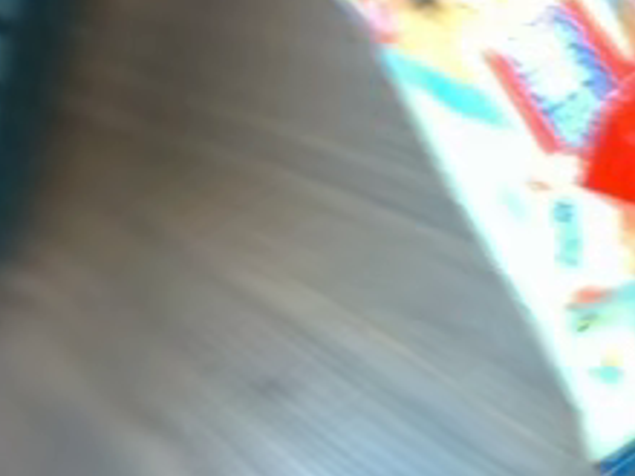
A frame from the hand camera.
what depth is the surface at x=102, y=367 at
Tell me briefly.
I'd estimate 55.7 centimetres.
what depth is the surface at x=419, y=269 at
Tell me briefly.
I'd estimate 40.7 centimetres.
what depth is the surface at x=414, y=315 at
Tell me briefly.
I'd estimate 40.8 centimetres.
what depth is the surface at x=36, y=223 at
Tell me briefly.
I'd estimate 61.0 centimetres.
what depth is the surface at x=616, y=255 at
Tell me briefly.
I'd estimate 30.5 centimetres.
what depth is the surface at x=194, y=385 at
Tell me briefly.
I'd estimate 50.2 centimetres.
Estimate the true distance between the surface at x=616, y=255 and the surface at x=414, y=315. Tell me briefly.
12.1 centimetres or so.
The surface at x=122, y=44 is how far from the camera? Tell me briefly.
Looks like 56.4 centimetres.
